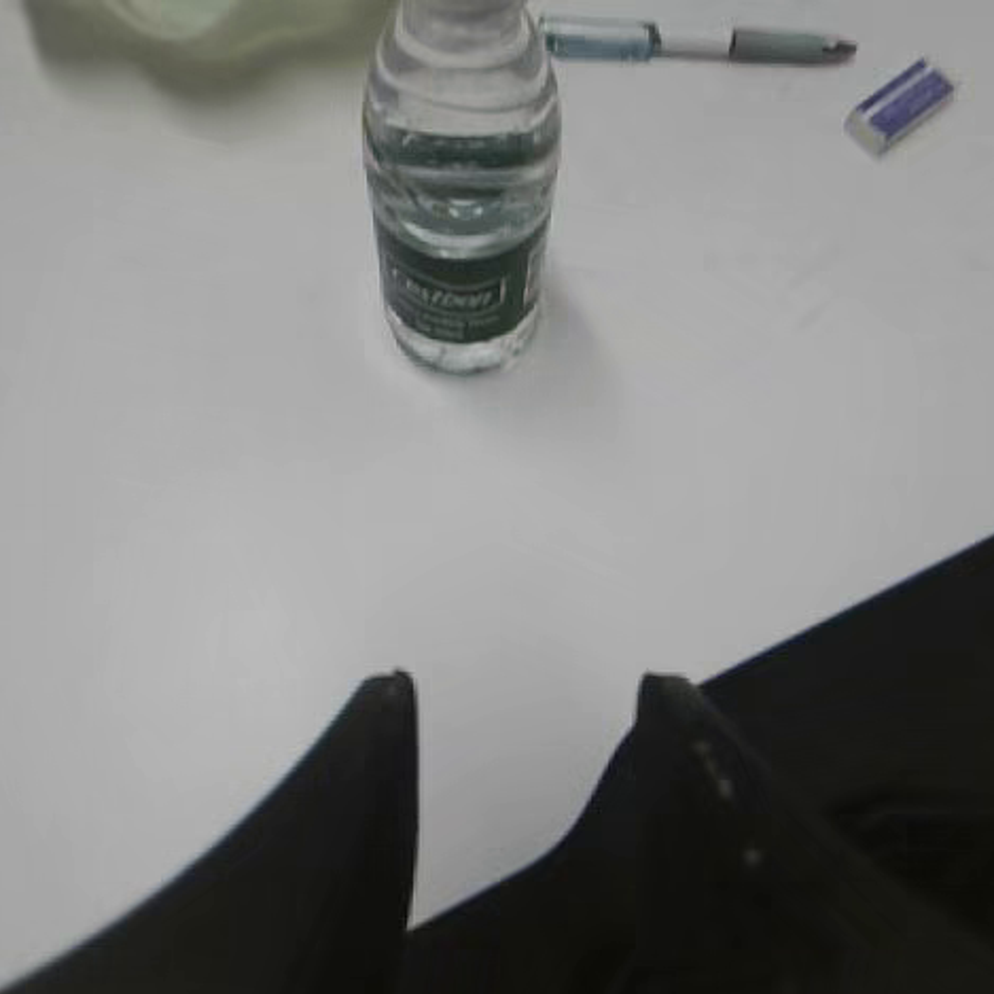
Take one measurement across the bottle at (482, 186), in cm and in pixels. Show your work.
True size ≈ 5.4 cm
Edges: (369, 186), (552, 186)
Size in the image = 552 - 369 = 183 px
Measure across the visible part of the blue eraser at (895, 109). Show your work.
True size ≈ 4.7 cm
Edges: (856, 139), (944, 73)
Size in the image = √((944 - 856)² + (139 - 73)²) = 110 px
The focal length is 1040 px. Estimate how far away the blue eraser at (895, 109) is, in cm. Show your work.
Distance from the camera = focal length × true size / size in the image = 1040 × 4.7 / 110 = 44.4 cm
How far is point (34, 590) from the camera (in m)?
0.354
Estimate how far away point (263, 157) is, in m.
0.425
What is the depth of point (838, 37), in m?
0.450
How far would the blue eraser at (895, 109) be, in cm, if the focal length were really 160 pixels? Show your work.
Distance from the camera = focal length × true size / size in the image = 160 × 4.7 / 110 = 6.8 cm
